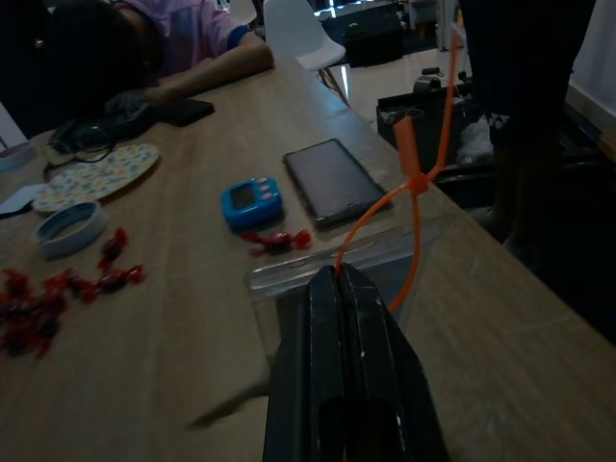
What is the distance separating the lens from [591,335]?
0.200 meters

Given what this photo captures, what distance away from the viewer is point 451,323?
8.95 inches

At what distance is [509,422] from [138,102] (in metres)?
0.833

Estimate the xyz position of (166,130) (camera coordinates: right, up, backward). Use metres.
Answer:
(-0.263, 0.188, -0.712)

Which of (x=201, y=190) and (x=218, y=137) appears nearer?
(x=201, y=190)

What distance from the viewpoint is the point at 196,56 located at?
97.1 cm

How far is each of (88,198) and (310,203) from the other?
13.90 inches

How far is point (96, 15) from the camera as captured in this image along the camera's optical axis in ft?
2.530

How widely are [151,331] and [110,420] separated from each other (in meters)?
0.068

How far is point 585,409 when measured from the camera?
6.82 inches

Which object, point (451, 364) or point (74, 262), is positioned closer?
point (451, 364)

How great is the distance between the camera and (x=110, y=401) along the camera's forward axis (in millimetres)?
247

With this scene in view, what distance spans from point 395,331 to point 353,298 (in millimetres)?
12

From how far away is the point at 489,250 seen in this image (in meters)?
0.266

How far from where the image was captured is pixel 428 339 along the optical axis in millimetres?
224

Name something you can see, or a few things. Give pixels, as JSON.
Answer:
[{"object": "orange cord", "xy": [419, 182]}, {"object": "clear plastic key tag", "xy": [385, 254]}]

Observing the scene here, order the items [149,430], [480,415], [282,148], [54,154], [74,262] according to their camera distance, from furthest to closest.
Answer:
[54,154] > [282,148] > [74,262] > [149,430] > [480,415]

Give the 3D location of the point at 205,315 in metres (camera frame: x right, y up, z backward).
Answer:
(-0.078, -0.062, -0.289)
